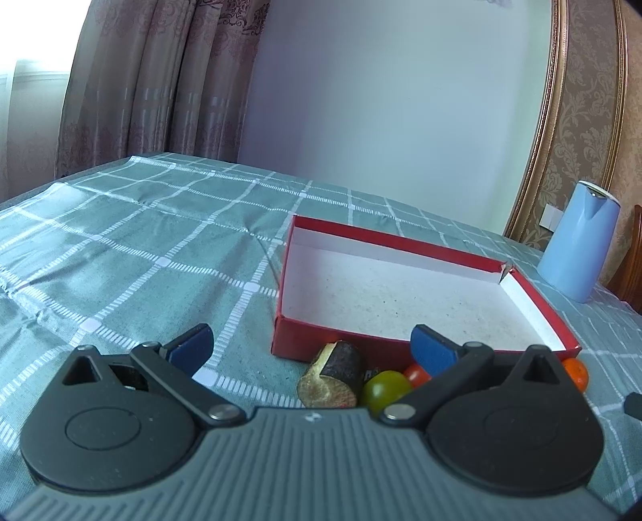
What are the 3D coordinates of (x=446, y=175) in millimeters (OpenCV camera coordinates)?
(532, -315, 1080)

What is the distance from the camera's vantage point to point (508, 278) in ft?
1.21

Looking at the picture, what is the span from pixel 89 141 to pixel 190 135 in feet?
1.28

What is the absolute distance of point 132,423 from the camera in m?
0.05

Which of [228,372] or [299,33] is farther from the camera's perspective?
[299,33]

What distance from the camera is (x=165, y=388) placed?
2.65 inches

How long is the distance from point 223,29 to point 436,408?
1.34 m

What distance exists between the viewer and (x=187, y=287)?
0.748 ft

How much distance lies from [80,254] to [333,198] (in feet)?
1.50

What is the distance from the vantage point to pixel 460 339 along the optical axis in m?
0.25

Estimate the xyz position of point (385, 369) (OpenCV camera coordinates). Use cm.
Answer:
(5.0, 7.9, 18.9)

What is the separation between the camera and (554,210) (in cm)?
85.1

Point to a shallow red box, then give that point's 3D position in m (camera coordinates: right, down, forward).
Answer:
[441, 249], at (0.168, -0.007, 0.364)

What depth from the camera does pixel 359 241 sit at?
35.5 centimetres

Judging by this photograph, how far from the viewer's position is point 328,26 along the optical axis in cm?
100.1

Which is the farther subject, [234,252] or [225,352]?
[234,252]

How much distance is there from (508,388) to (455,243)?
0.50 metres

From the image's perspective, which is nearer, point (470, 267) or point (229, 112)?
point (470, 267)
